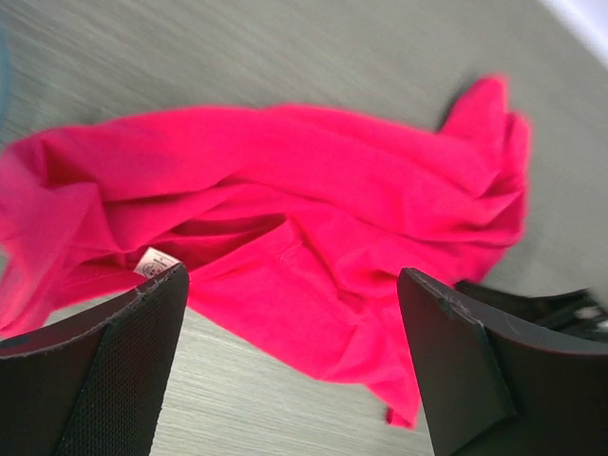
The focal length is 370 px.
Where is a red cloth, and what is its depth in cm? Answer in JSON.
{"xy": [294, 209], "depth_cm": 30.7}
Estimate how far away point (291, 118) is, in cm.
30.7
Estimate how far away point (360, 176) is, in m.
0.329
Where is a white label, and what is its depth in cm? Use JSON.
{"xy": [155, 261], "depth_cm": 27.5}
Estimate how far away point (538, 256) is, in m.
0.442
